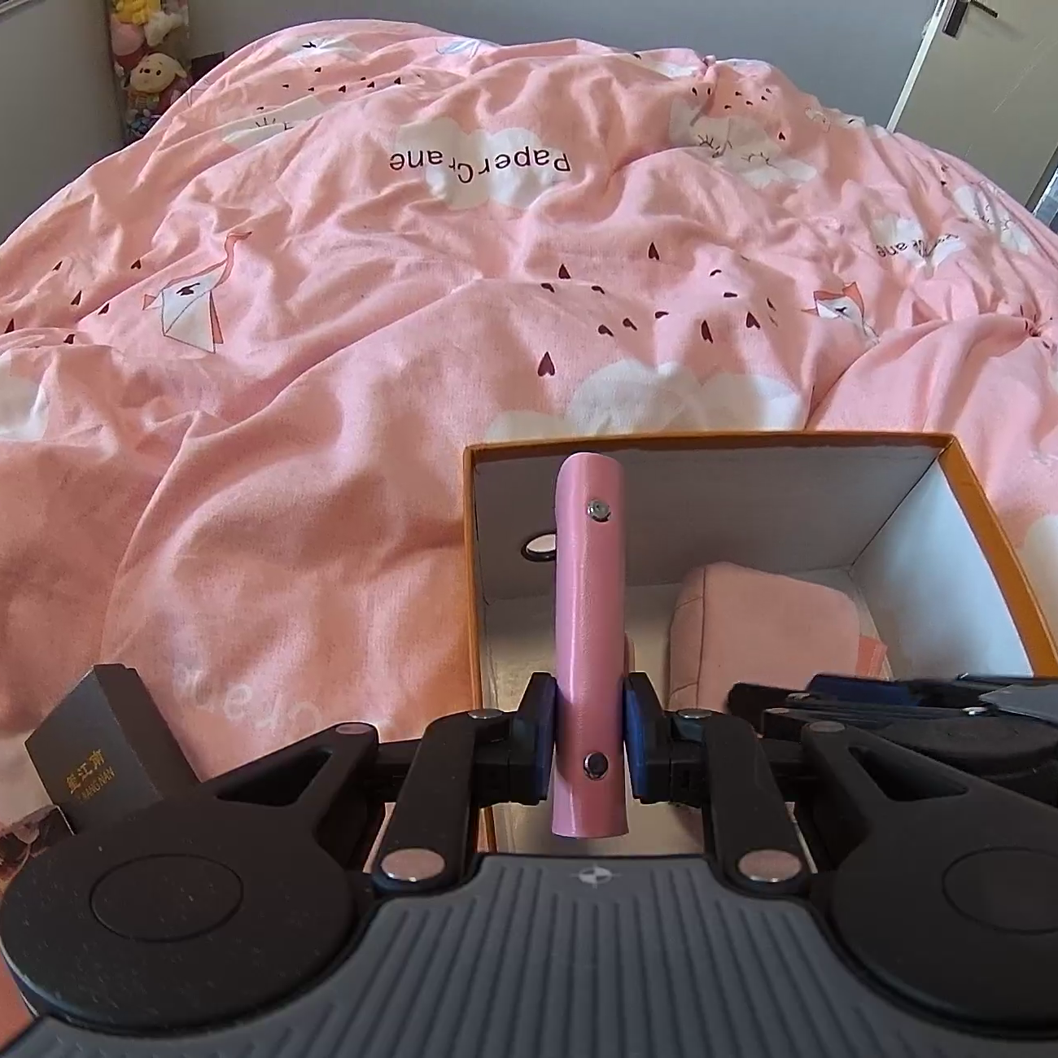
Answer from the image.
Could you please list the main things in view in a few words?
Bedding, open box, pink items, dark carton, plush toys, door

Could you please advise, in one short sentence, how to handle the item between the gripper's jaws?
Hold it gently but firmly around the middle, and avoid pressing on its metal studs.

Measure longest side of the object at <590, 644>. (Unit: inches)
3.6 in

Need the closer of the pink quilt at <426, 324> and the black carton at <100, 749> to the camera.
the black carton

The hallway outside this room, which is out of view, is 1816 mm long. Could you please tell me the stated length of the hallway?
1816 mm

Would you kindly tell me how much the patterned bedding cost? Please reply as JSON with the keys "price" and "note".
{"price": null, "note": "The price can't be told from the photo."}

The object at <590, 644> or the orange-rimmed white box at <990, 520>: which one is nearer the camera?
the object at <590, 644>

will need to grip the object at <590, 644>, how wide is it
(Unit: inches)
0.6 in

